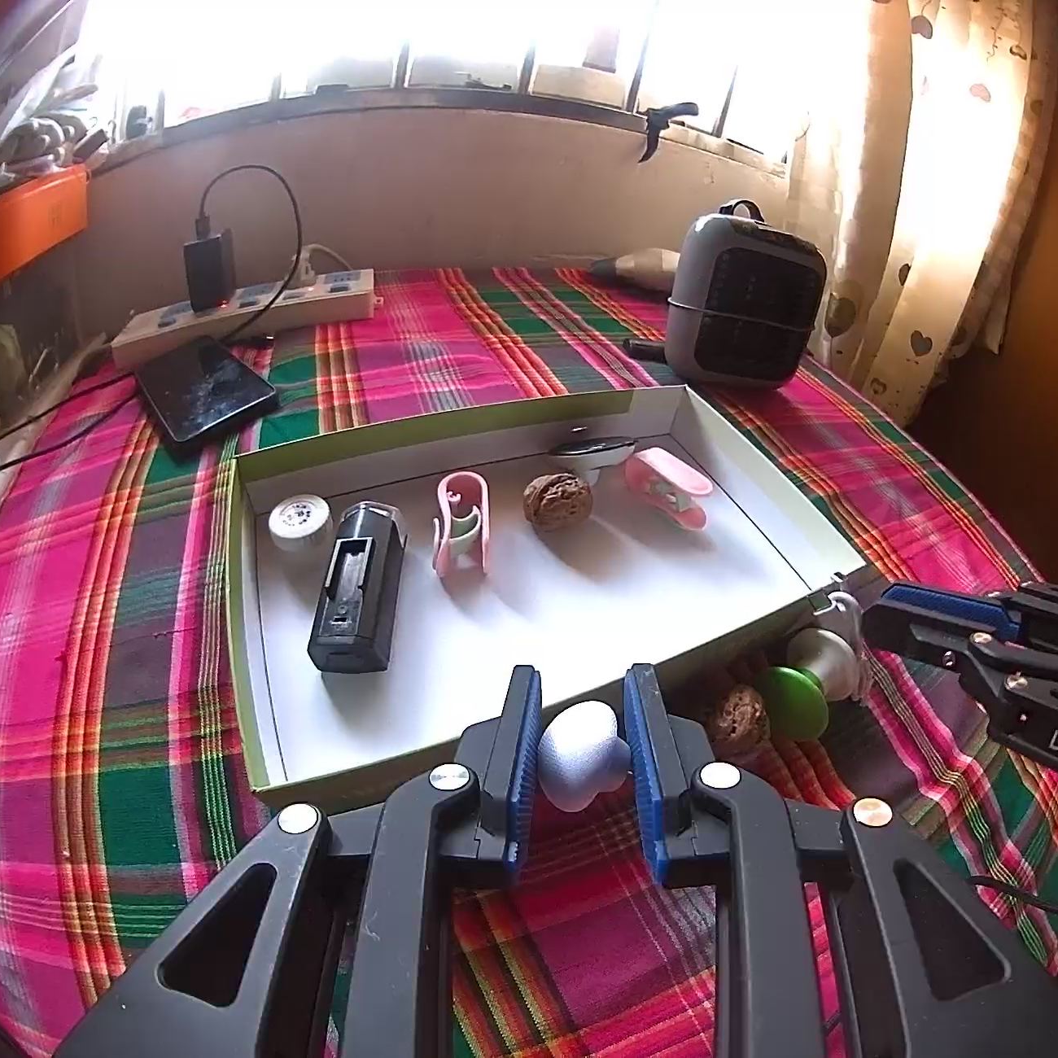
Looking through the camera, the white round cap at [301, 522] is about 177mm away.
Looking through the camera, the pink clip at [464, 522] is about 200mm away.
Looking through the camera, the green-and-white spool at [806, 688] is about 155mm away.
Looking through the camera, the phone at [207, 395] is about 242mm away.
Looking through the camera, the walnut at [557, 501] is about 207mm away.
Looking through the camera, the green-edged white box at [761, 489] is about 244mm away.
